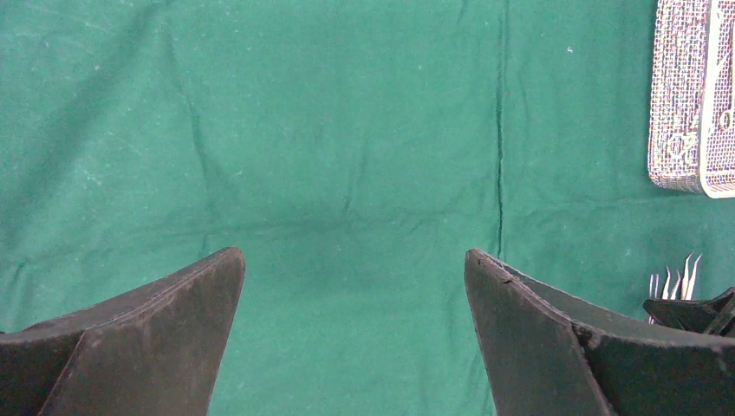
i need the depth for the spot at pixel (649, 220)
Use cm.
Estimated at 46 centimeters.
How far into the scene is the spot at pixel (653, 141), counting from the camera (cm)?
I'd say 43 centimeters.
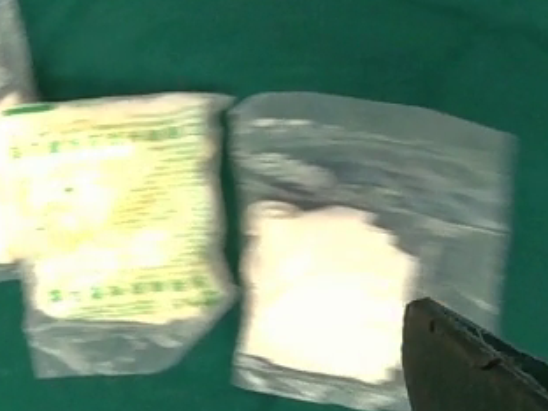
i need the depth for the spot at pixel (178, 106)
Use cm.
Estimated at 30 centimeters.
How far into the scene is the spot at pixel (538, 373), counting from the camera (cm)?
I'd say 11 centimeters.
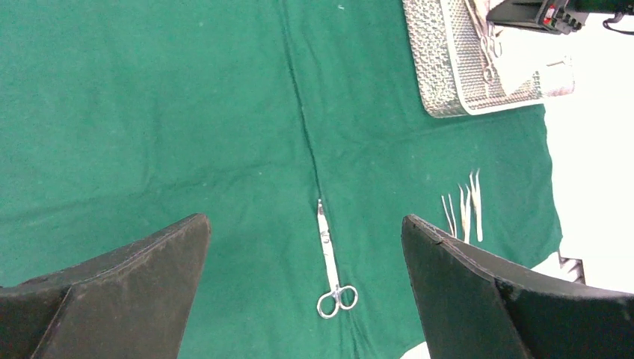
i need the depth for the spot at pixel (31, 69)
Use cm.
Estimated at 25 centimeters.
How far into the scene is the spot at pixel (434, 286), counting from the camera (cm)?
I'd say 11 centimeters.
